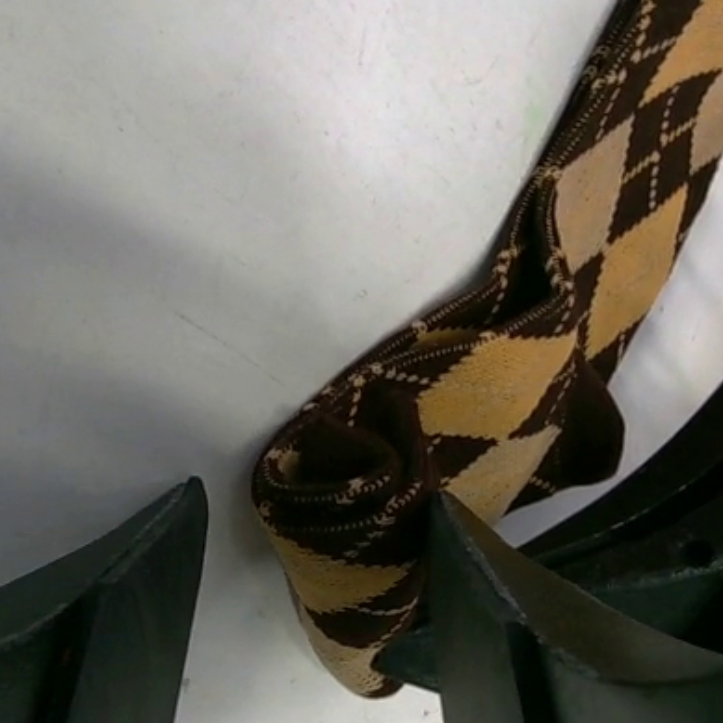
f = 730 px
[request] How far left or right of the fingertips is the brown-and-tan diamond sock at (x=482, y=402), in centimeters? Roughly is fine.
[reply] 4 right
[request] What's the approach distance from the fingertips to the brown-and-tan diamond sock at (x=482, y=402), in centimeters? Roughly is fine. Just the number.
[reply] 4
